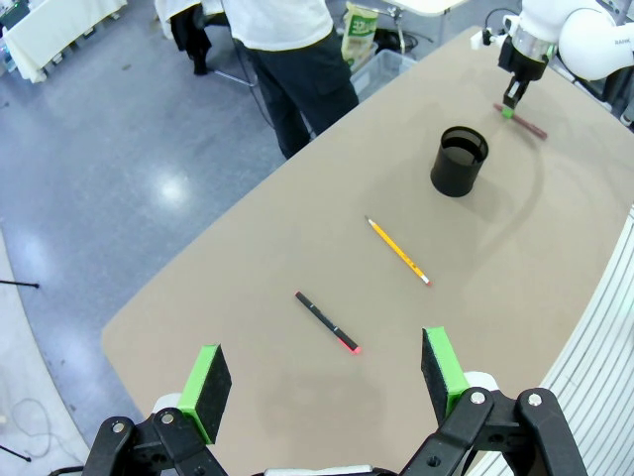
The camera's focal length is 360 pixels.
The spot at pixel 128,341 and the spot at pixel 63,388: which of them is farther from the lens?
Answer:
The spot at pixel 63,388 is the more distant one.
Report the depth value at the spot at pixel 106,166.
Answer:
About 1.96 m from the camera.
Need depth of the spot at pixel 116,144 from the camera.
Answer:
2.02 m or so.
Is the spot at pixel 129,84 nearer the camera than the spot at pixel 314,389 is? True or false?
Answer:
false
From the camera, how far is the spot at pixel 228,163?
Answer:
Around 1.85 m.
